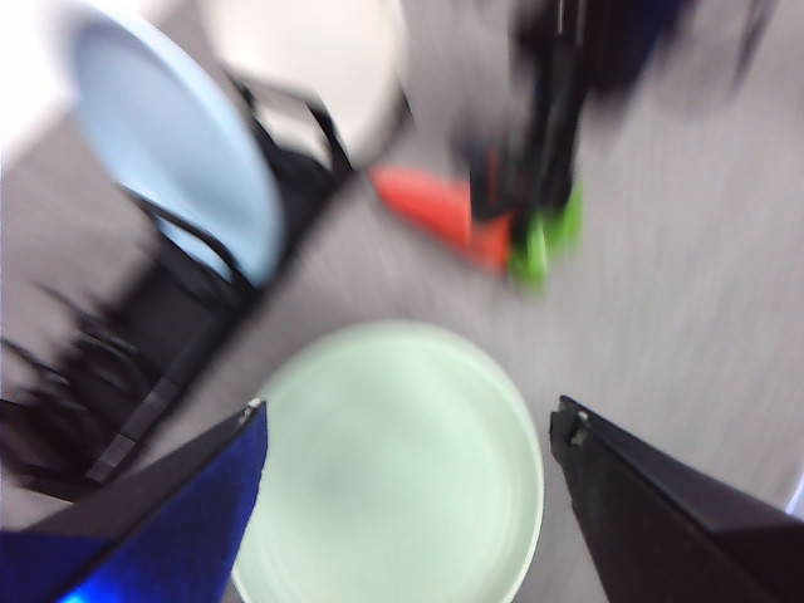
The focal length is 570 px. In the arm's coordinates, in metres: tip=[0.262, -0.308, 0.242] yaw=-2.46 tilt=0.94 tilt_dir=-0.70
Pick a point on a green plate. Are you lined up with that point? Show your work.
Green plate: pixel (403, 484)
Spot straight below the gripper: (518, 557)
Offset right in the image ≈ -0.068 m
Offset up in the image ≈ 0.046 m
Image right, in the arm's axes = (cos(yaw), sin(yaw)) = (cos(-2.46), sin(-2.46)) = (-0.777, -0.630)
Image up, in the arm's axes = (-sin(yaw), cos(yaw)) = (0.630, -0.777)
Move = offset right × image right + offset up × image up = -0.068 × (-0.777, -0.630) + 0.046 × (0.630, -0.777) = (0.082, 0.007) m
New position = tip + move = (0.262, -0.308) + (0.082, 0.007) = (0.344, -0.301) m
Length of the move = √(0.082² + 0.007²) = 0.082 m
Lined up (within 0.02 m)? 0.082 ≥ 0.02, so no
